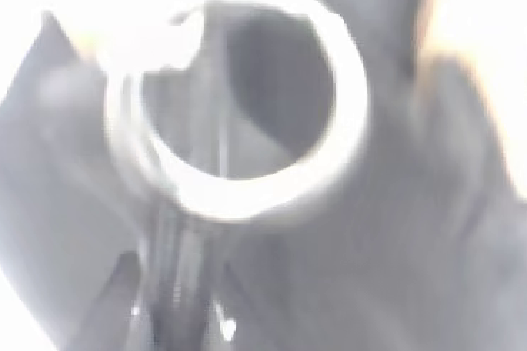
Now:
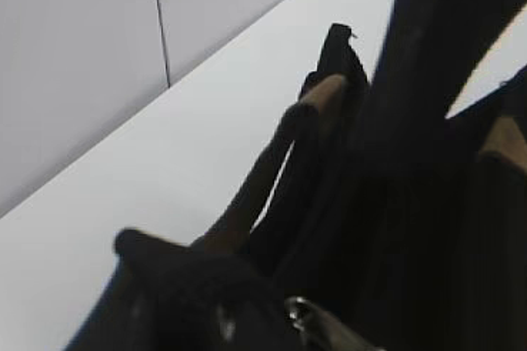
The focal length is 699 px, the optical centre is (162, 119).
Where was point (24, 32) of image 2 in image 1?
out of view
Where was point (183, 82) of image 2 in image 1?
out of view
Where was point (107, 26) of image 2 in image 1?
out of view
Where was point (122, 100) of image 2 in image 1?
out of view
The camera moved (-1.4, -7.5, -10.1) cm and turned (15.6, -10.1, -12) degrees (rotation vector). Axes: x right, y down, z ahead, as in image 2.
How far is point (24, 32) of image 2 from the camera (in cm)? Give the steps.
Same point in image 1: out of view, so can't triangulate
Depth by eye: about 47.4 cm
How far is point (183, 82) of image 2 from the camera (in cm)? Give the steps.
Same point in image 1: out of view, so can't triangulate
Depth by eye: about 57.9 cm
